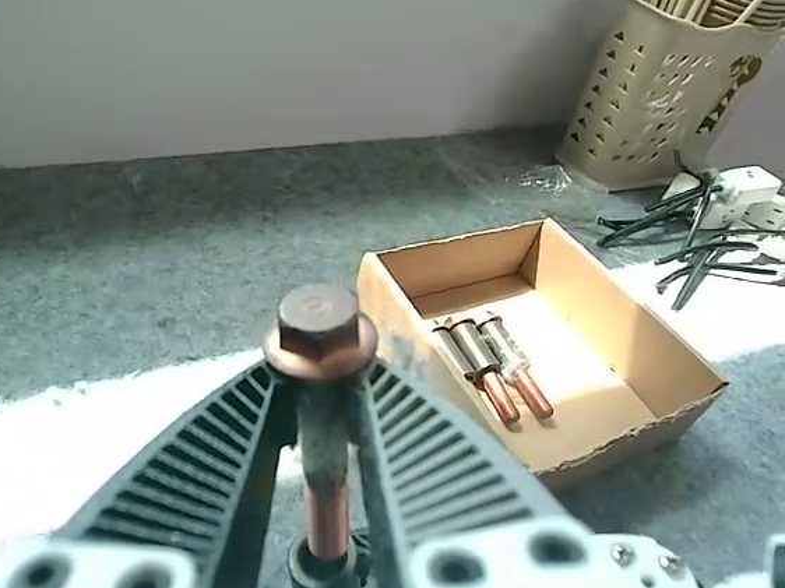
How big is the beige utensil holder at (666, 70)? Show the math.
Actual size ≈ 15.4 cm
Edges: (613, 189), (699, 27)
Apparent size = √((699 − 613)² + (189 − 27)²) = 183 px
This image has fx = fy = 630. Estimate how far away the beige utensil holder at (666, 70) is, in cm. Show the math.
Distance = focal length × actual size / apparent size = 630 × 15.4 / 183 = 53.0 cm
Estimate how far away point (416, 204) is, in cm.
51.0
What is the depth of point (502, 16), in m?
0.54
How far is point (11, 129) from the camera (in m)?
0.43
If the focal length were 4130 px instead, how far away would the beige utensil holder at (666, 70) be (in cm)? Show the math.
Distance = focal length × actual size / apparent size = 4130 × 15.4 / 183 = 347.6 cm
